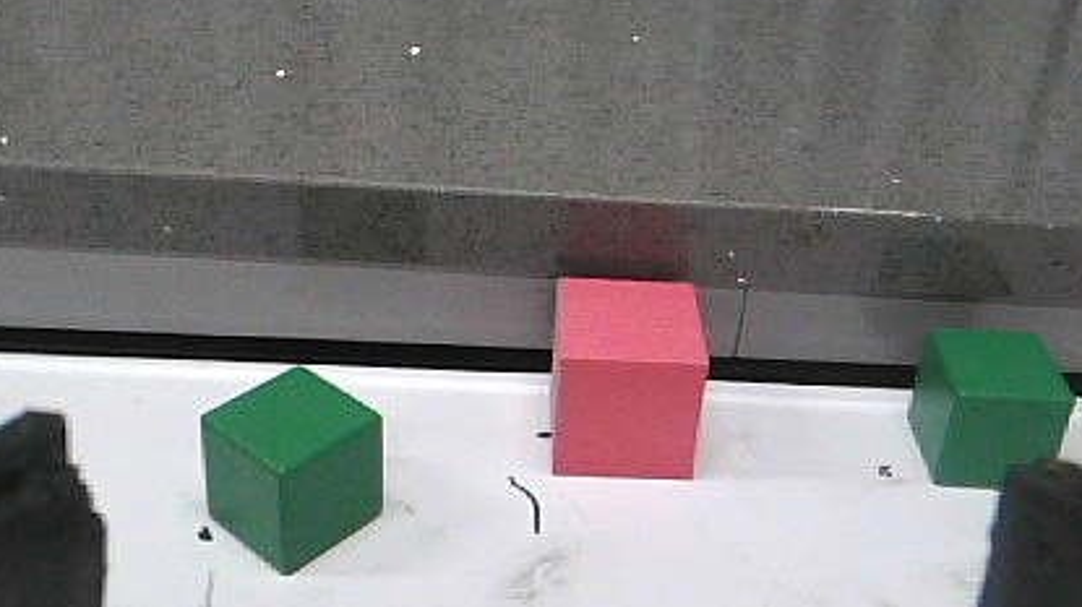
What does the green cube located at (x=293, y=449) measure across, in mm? Maybe 72 millimeters.
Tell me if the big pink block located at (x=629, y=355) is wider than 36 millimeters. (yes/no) yes
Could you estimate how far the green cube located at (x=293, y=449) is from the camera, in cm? Roughly 46 centimeters.
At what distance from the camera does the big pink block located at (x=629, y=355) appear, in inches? 20 inches or so.
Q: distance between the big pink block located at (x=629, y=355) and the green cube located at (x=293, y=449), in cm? Best guess: 13 centimeters.
